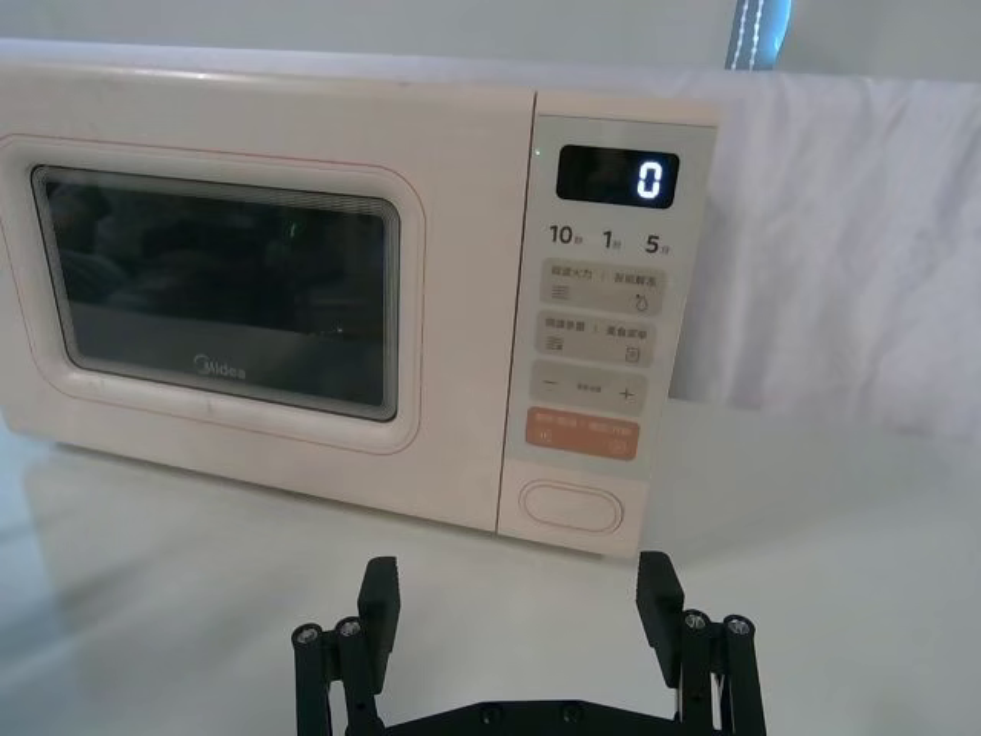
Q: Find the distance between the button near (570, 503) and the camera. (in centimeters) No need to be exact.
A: Roughly 34 centimeters from the viewpoint.
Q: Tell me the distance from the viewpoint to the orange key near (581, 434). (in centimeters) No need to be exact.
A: It's 32 centimeters away.
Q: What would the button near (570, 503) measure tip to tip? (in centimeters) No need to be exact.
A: About 6 centimeters.
